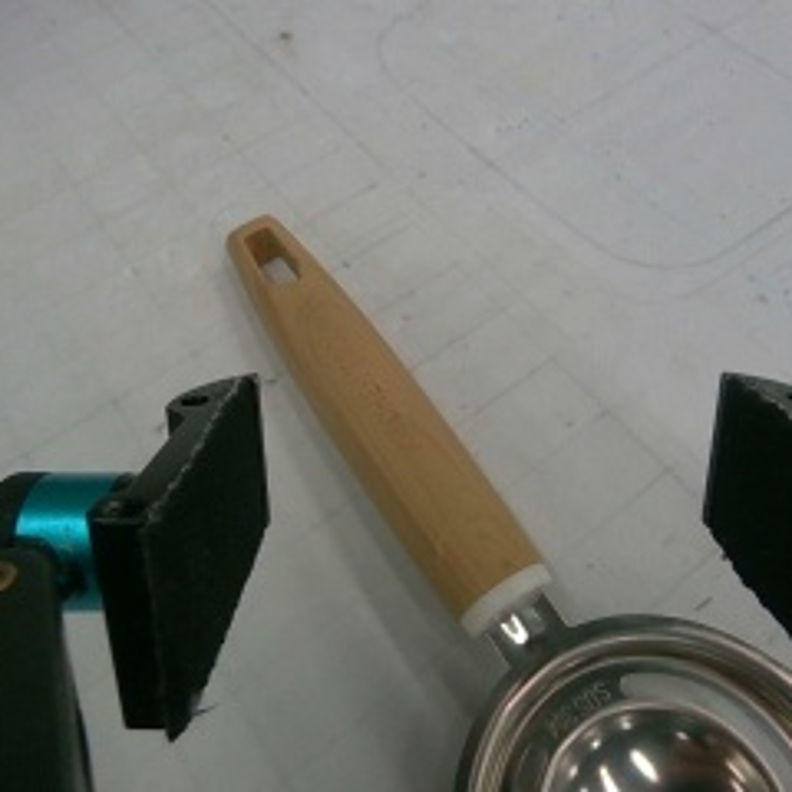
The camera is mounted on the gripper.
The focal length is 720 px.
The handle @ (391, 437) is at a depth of 15.0 centimetres.
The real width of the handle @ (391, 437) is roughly 2.2 centimetres.
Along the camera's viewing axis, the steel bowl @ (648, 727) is 13.1 centimetres out.
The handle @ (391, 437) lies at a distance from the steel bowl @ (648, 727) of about 7.3 centimetres.
